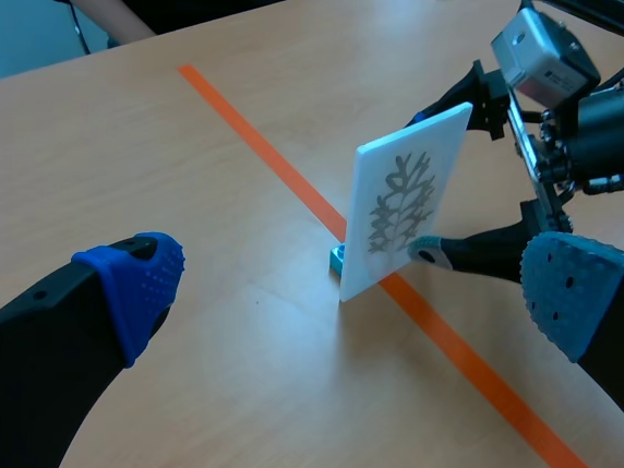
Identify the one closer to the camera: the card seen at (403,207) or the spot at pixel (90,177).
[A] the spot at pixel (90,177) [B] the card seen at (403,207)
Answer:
B
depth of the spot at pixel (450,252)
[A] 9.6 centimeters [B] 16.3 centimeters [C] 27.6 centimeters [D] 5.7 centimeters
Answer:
C
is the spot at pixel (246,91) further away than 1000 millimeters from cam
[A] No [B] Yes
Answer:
A
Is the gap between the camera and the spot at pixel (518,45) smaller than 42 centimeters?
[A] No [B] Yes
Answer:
B
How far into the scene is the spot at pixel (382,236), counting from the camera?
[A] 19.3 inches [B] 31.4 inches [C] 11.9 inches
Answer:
C
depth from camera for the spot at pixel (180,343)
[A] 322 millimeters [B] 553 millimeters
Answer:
A
